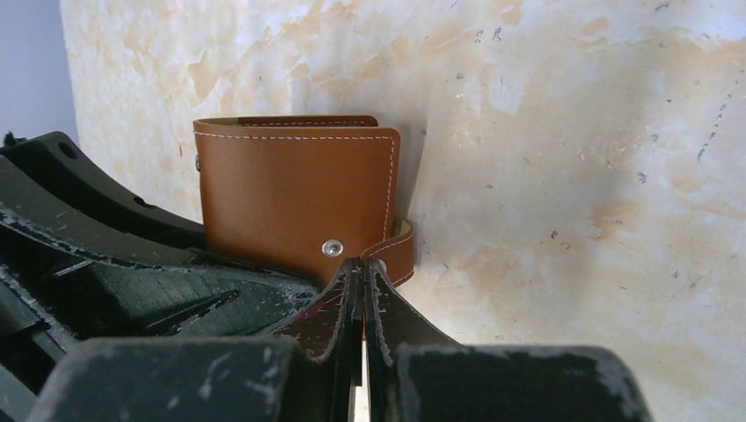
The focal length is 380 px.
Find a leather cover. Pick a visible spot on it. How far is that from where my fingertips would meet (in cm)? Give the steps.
Where the fingertips would meet: at (363, 266), depth ≈ 14.9 cm
Leather cover: at (299, 170), depth ≈ 14.5 cm
Ahead = object depth - fingertip depth = 14.5 - 14.9 = -0.4 cm
Right of the fingertips ≈ -2.4 cm
Down from the fingertips ≈ -3.7 cm
Distance = √(ahead² + right² + down²) = √((-0.4)² + (-2.4)² + (-3.7)²) = 4.4 cm
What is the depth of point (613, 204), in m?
0.120
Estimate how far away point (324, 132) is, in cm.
14.0
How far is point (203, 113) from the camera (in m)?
0.271
